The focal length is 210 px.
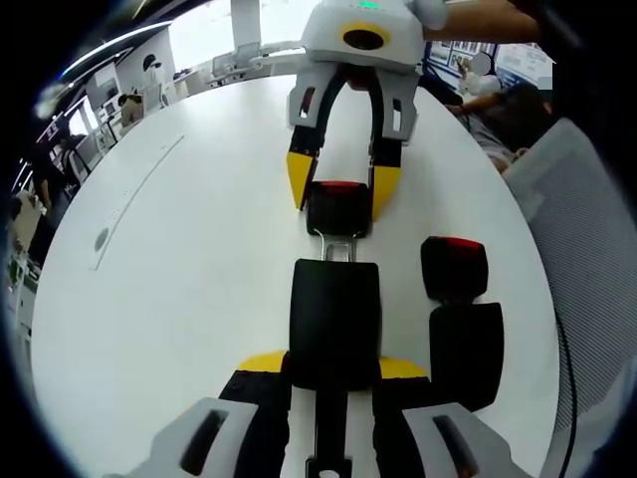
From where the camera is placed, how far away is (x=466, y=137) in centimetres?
30.3

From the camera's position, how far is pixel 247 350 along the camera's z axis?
0.425ft

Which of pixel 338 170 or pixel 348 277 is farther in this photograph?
pixel 338 170

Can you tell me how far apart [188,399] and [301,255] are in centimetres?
15.2

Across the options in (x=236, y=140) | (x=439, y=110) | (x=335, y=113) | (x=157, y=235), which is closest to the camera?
(x=157, y=235)

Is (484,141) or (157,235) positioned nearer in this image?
(157,235)

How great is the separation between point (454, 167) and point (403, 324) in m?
0.234

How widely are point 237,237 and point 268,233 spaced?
0.029m

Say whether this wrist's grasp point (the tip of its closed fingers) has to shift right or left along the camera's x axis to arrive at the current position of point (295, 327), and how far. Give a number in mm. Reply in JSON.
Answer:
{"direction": "left", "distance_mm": 20}

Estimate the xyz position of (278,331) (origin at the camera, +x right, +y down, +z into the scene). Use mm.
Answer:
(-34, 54, 137)

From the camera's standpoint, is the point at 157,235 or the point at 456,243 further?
the point at 157,235

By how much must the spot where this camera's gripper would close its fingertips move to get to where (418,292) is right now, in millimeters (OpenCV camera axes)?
(69, -28, 38)

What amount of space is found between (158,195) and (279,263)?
0.209 metres

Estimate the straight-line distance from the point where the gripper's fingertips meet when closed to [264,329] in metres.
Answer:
0.053

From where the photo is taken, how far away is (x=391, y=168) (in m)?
0.153

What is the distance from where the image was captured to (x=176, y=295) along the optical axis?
14.5cm

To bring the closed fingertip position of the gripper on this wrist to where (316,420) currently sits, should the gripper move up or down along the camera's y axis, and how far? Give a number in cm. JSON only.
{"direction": "down", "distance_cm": 3.7}

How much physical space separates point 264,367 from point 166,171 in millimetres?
315

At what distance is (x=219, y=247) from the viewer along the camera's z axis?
169mm

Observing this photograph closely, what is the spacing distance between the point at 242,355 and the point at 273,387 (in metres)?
0.069

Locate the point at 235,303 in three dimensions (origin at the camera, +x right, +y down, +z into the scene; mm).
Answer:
(-69, 38, 146)

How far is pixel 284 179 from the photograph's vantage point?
21.1 cm

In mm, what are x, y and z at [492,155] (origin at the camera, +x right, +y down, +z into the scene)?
(763, -451, 668)

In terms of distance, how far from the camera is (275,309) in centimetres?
14.5

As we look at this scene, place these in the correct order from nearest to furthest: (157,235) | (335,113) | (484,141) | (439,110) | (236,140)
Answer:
1. (157,235)
2. (236,140)
3. (335,113)
4. (439,110)
5. (484,141)

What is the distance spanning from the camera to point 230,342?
0.430 feet

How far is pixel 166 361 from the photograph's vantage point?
0.116 m
